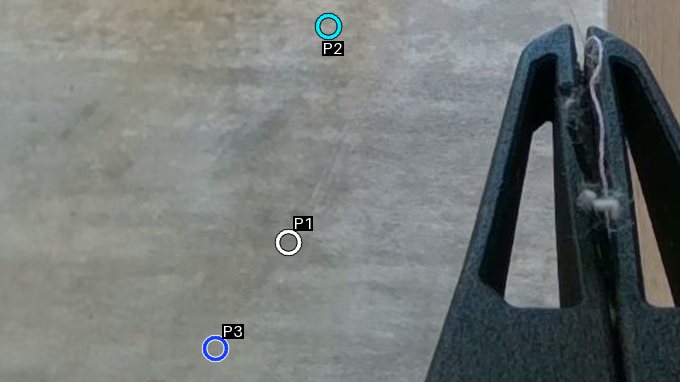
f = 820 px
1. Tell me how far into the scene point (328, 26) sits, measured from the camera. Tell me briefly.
About 5.0ft.
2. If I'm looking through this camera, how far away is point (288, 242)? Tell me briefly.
I'd estimate 4.3ft.
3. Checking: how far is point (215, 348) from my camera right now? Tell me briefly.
It's about 4.1ft away.
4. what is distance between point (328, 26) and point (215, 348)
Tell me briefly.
Roughly 2.0ft in a straight line.
